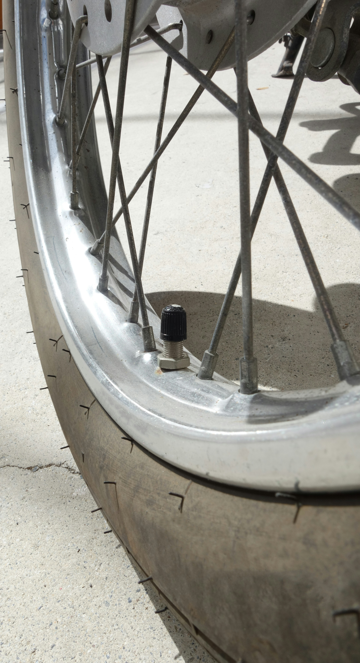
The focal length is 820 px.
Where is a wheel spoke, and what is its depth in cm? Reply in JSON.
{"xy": [149, 191], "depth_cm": 38.8}
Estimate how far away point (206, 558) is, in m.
0.277
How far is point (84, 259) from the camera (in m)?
0.417
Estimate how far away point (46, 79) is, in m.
0.463
